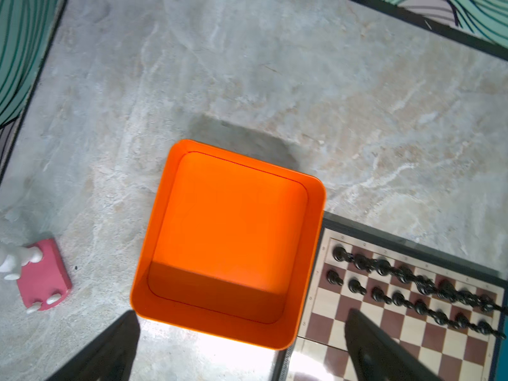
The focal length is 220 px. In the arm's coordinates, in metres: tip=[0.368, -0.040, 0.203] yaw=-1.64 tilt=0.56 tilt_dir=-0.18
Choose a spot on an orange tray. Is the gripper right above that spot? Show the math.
Orange tray: pixel (224, 270)
Going straight down, the gripper lands at: (230, 250)
Error right in the image ≈ -0.008 m
Error up in the image ≈ -0.025 m
Image right, in the arm's axes = (cos(yaw), sin(yaw)) = (cos(-1.64), sin(-1.64)) = (-0.069, -0.998)
Image up, in the arm's axes = (-sin(yaw), cos(yaw)) = (0.998, -0.069)
Move = error right × image right + error up × image up = -0.008 × (-0.069, -0.998) + (-0.025) × (0.998, -0.069) = (-0.024, 0.010) m
Goal = tip + move = (0.368, -0.040) + (-0.024, 0.010) = (0.344, -0.030) m
Distance to move = √((-0.024)² + 0.010²) = 0.026 m
Lined up (within 0.02 m)? 0.026 ≥ 0.02, so no
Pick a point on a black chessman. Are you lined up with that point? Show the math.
Black chessman: pixel (334, 278)
Going straight down, the gripper lands at: (230, 250)
Error right in the image ≈ 0.130 m
Error up in the image ≈ -0.032 m
Image right, in the arm's axes = (cos(yaw), sin(yaw)) = (cos(-1.64), sin(-1.64)) = (-0.069, -0.998)
Image up, in the arm's axes = (-sin(yaw), cos(yaw)) = (0.998, -0.069)
Move = error right × image right + error up × image up = 0.130 × (-0.069, -0.998) + (-0.032) × (0.998, -0.069) = (-0.041, -0.128) m
Goal = tip + move = (0.368, -0.040) + (-0.041, -0.128) = (0.327, -0.168) m
Distance to move = √((-0.041)² + (-0.128)²) = 0.134 m
Lined up (within 0.02 m)? 0.134 ≥ 0.02, so no
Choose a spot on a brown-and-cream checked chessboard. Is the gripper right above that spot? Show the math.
Brown-and-cream checked chessboard: pixel (454, 352)
Going straight down, the gripper lands at: (230, 250)
Error right in the image ≈ 0.301 m
Error up in the image ≈ -0.131 m
Image right, in the arm's axes = (cos(yaw), sin(yaw)) = (cos(-1.64), sin(-1.64)) = (-0.069, -0.998)
Image up, in the arm's axes = (-sin(yaw), cos(yaw)) = (0.998, -0.069)
Move = error right × image right + error up × image up = 0.301 × (-0.069, -0.998) + (-0.131) × (0.998, -0.069) = (-0.152, -0.291) m
Goal = tip + move = (0.368, -0.040) + (-0.152, -0.291) = (0.216, -0.331) m
Distance to move = √((-0.152)² + (-0.291)²) = 0.328 m
Lined up (within 0.02 m)? 0.328 ≥ 0.02, so no
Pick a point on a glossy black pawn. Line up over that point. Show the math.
Glossy black pawn: pixel (355, 287)
Going straight down, the gripper lands at: (230, 250)
Error right in the image ≈ 0.156 m
Error up in the image ≈ -0.043 m
Image right, in the arm's axes = (cos(yaw), sin(yaw)) = (cos(-1.64), sin(-1.64)) = (-0.069, -0.998)
Image up, in the arm's axes = (-sin(yaw), cos(yaw)) = (0.998, -0.069)
Move = error right × image right + error up × image up = 0.156 × (-0.069, -0.998) + (-0.043) × (0.998, -0.069) = (-0.054, -0.153) m
Goal = tip + move = (0.368, -0.040) + (-0.054, -0.153) = (0.314, -0.193) m
Distance to move = √((-0.054)² + (-0.153)²) = 0.162 m
Lined up before moving (within 0.02 m)? 0.162 ≥ 0.02, so no
